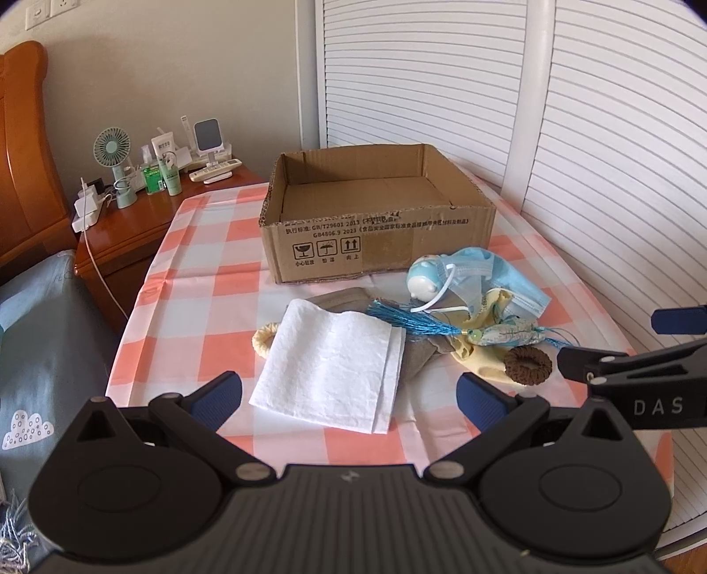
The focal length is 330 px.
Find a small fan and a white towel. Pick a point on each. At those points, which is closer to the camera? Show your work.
Small fan: at (111, 146), depth ≈ 58.9 cm
White towel: at (332, 367), depth ≈ 25.8 cm
Comparison: 25.8 < 58.9
Answer: white towel
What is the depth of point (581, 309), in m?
0.316
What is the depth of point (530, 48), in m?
0.345
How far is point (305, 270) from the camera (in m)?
0.351
